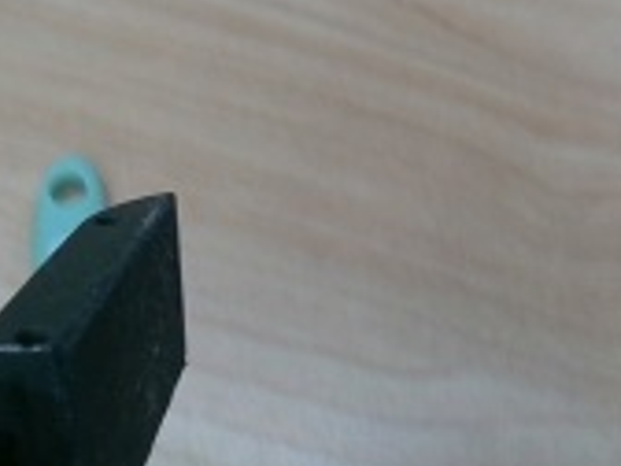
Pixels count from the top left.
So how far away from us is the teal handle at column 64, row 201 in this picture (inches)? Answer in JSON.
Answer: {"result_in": 7.0}
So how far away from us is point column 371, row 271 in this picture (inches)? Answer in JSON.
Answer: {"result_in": 6.7}
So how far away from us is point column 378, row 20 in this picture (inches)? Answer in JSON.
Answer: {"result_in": 8.0}
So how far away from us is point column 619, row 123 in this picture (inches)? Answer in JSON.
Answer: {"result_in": 7.5}
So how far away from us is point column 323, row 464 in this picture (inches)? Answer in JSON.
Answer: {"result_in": 6.0}
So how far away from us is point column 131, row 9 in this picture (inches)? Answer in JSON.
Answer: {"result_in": 8.0}
